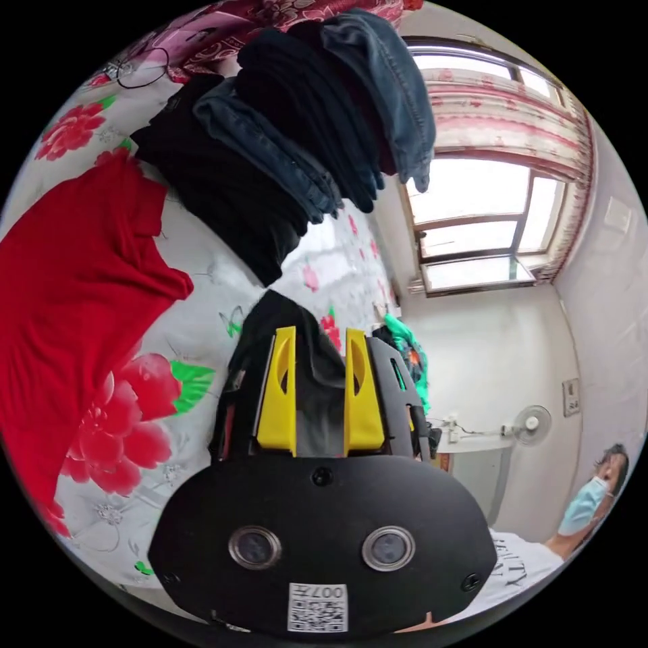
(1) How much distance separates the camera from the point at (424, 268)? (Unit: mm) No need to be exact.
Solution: 2240 millimetres.
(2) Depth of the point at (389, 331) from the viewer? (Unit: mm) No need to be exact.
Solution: 1131 millimetres.
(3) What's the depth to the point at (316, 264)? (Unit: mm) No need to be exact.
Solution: 559 millimetres.
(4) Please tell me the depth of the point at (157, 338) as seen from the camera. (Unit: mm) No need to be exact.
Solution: 167 millimetres.
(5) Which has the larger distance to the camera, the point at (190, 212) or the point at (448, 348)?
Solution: The point at (448, 348).
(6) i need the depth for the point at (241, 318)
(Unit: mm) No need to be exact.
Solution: 292 millimetres.
